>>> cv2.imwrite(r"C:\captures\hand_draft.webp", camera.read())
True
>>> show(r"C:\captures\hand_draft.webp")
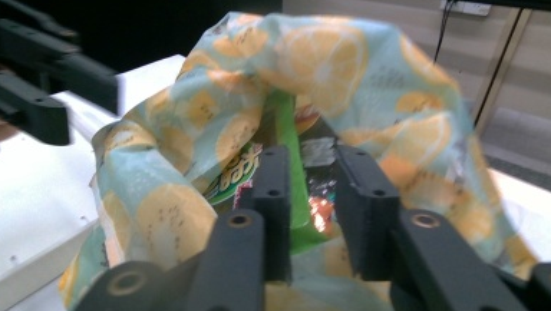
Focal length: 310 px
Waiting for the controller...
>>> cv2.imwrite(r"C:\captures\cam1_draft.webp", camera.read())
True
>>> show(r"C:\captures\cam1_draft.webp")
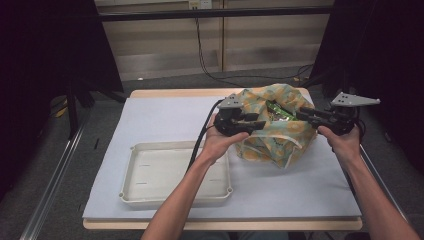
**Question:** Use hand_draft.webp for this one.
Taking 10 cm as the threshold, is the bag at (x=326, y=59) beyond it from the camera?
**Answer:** Yes.

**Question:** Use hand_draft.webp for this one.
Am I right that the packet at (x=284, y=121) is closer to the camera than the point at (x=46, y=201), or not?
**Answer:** Yes.

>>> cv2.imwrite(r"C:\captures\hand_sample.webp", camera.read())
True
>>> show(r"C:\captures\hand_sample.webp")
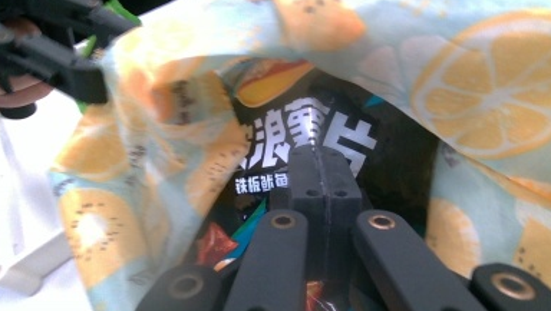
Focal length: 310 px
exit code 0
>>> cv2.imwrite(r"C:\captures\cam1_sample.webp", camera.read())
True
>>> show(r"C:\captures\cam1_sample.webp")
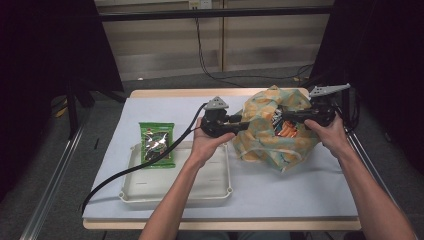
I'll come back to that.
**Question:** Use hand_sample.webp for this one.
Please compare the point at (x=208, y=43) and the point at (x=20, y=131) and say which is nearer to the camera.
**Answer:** The point at (x=208, y=43).

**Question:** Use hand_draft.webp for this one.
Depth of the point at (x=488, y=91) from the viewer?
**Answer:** 124.4 cm.

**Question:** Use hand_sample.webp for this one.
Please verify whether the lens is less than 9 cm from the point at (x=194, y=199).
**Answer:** No.

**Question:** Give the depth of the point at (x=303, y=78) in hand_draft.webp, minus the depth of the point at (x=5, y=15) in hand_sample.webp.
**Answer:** -2.7 cm.

